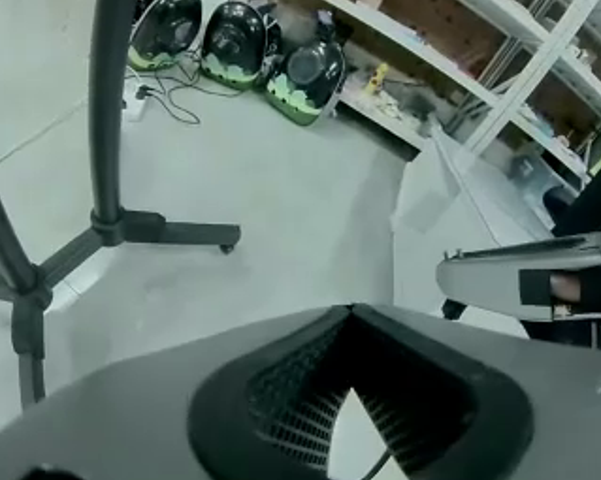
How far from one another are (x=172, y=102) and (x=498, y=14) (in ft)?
5.643

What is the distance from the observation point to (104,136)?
38.3cm

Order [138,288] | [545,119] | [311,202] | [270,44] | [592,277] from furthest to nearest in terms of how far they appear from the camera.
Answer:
[545,119] > [270,44] > [311,202] > [138,288] > [592,277]

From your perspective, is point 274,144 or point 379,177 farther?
point 379,177

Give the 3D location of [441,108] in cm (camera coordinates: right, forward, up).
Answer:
(103.5, 176.9, 94.7)

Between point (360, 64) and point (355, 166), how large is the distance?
102.1 centimetres

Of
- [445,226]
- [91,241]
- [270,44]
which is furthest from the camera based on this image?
[270,44]

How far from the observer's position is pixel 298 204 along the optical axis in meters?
1.000

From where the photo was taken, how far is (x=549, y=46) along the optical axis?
832 mm

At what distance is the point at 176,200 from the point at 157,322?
0.351 meters

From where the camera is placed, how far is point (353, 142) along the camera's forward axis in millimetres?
1473

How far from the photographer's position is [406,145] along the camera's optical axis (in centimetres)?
176.9

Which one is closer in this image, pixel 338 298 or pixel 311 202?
pixel 338 298

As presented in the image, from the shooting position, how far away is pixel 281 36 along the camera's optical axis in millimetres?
1269

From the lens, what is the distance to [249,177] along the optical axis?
0.981m

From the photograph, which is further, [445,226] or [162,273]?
[445,226]

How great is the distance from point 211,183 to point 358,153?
83.9cm

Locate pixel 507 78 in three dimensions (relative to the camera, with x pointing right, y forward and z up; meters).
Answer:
(1.428, 1.428, 1.071)

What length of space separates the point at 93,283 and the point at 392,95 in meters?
1.742

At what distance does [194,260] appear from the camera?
0.726 m

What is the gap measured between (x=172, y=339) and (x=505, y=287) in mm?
630

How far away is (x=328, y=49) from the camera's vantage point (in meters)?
1.129

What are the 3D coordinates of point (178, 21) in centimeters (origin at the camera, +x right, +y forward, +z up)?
(-53.5, 90.9, 83.6)
